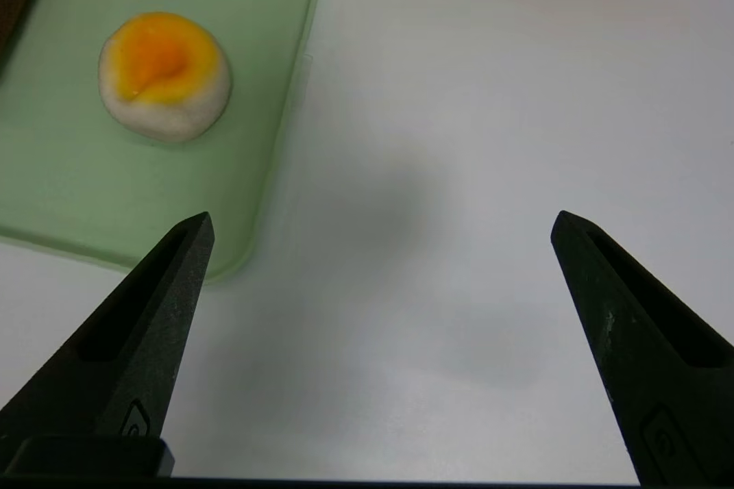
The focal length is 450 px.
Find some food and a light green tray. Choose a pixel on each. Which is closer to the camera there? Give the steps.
Food: at (164, 68), depth ≈ 22.3 cm
Light green tray: at (27, 171), depth ≈ 25.4 cm
Compare the depths: 22.3 < 25.4
Closer: food
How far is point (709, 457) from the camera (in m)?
0.063
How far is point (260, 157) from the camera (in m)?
0.251
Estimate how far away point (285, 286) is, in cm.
24.7
